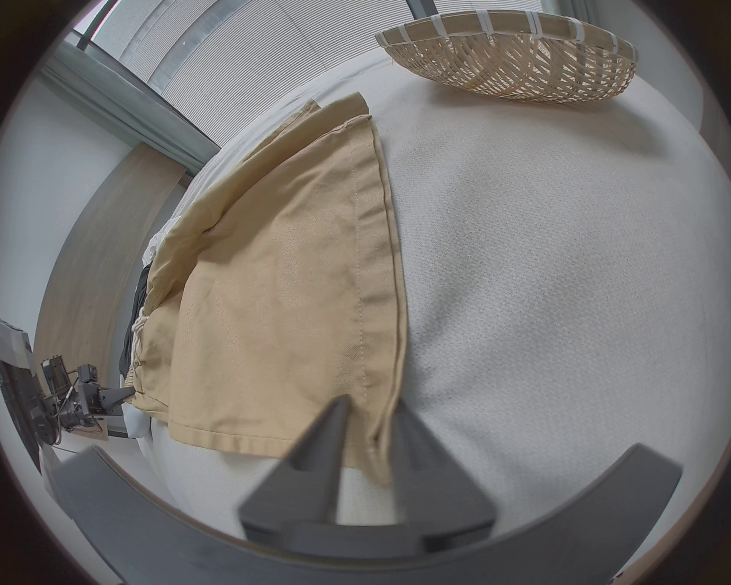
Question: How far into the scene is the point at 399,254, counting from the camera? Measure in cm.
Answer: Approx. 10 cm.

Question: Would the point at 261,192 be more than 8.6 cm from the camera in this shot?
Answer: Yes.

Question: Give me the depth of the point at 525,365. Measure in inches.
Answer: Approx. 2 in.

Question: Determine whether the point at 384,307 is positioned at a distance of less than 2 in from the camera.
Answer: No.

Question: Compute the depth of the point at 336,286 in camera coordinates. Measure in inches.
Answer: Approx. 4 in.

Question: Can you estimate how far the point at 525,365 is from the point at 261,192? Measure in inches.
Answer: Approx. 9 in.

